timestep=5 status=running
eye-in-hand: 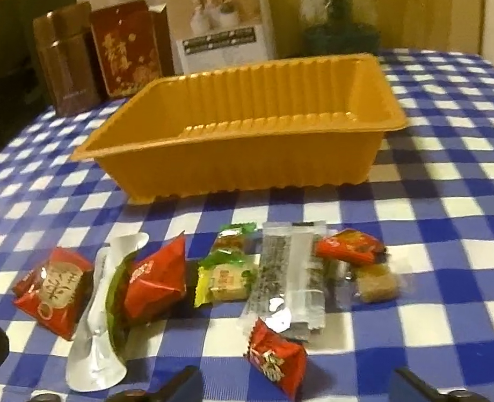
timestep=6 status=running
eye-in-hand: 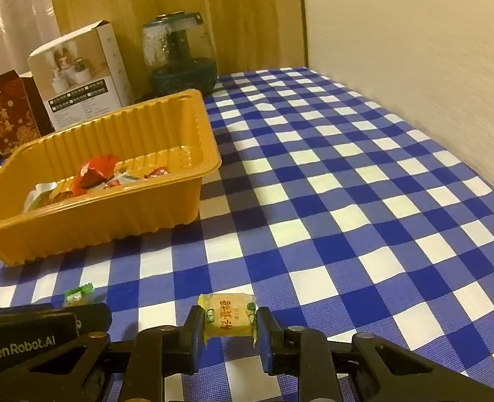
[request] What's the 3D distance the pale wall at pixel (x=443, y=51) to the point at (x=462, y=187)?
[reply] ~16.7cm.
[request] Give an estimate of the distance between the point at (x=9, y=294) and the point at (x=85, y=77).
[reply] ~36.8cm.
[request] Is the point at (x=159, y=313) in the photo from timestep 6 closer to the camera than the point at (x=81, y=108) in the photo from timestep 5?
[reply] Yep.
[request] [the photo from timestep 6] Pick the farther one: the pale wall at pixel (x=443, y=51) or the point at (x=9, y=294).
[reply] The pale wall at pixel (x=443, y=51).
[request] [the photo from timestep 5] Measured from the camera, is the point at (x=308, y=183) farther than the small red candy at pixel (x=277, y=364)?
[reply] Yep.
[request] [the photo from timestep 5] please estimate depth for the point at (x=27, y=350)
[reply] ~23.4cm.
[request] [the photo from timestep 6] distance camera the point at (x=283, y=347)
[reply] ~9.0cm.
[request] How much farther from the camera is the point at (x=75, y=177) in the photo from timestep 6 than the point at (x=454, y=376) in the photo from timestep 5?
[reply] 19.6cm.
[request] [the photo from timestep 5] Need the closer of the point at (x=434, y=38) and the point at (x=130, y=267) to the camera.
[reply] The point at (x=130, y=267).
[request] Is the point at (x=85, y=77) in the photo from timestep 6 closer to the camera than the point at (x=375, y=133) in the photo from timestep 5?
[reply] Nope.
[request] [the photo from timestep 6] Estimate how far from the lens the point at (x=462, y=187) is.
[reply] ~27.9cm.
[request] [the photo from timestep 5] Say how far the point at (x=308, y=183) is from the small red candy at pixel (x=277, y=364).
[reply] ~18.5cm.
